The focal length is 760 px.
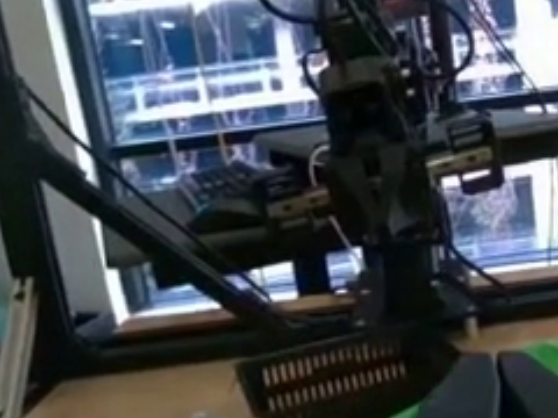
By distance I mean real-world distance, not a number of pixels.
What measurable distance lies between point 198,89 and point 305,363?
309.3 cm

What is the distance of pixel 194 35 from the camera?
3589mm

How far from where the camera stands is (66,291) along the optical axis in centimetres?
79.9

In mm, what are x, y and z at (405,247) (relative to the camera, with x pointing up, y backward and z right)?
(-37, -733, 124)

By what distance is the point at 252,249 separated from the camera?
1070 mm

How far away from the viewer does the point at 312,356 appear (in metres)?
0.615

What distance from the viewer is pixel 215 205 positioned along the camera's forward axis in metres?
1.121

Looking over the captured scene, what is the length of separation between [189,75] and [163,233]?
9.493 feet

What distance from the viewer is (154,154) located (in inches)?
144.91

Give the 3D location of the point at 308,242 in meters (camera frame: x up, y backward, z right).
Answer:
(-0.047, -1.070, 0.043)

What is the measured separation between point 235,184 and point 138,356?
0.467 metres

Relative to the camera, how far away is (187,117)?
3.636m

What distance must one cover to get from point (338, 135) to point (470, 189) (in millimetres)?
113

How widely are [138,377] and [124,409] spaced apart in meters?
0.075

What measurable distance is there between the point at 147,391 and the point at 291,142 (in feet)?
2.161

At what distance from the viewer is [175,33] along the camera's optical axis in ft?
11.825

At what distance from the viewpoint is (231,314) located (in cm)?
82.9

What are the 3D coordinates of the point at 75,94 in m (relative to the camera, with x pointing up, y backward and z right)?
(0.500, -3.603, -0.868)
